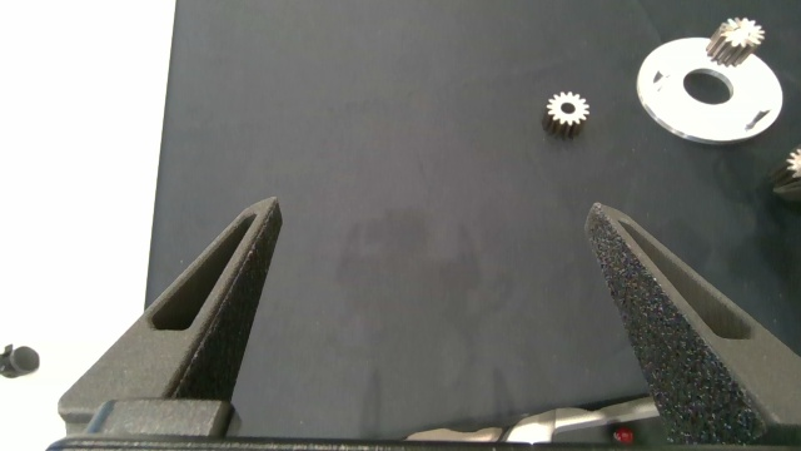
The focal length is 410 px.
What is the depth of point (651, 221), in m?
0.390
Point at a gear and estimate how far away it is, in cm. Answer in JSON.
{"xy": [568, 108], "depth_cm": 42.5}
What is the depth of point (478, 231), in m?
0.401
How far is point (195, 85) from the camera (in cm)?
50.4
